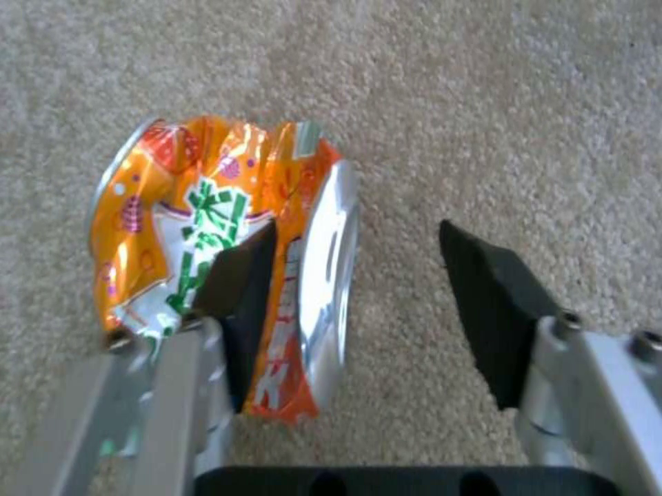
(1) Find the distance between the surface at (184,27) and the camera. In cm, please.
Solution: 18.4
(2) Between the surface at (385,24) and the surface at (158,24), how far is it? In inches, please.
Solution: 5.0
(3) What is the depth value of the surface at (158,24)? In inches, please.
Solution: 7.3
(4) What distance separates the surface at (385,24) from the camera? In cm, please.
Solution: 17.7
